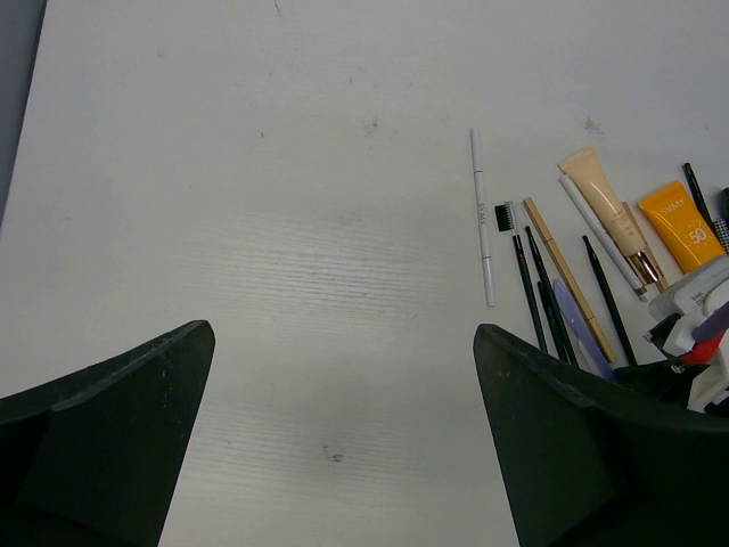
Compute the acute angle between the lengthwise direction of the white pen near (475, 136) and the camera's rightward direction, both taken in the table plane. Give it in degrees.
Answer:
87
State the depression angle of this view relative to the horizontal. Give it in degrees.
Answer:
82
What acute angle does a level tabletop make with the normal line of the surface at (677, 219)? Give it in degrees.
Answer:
82
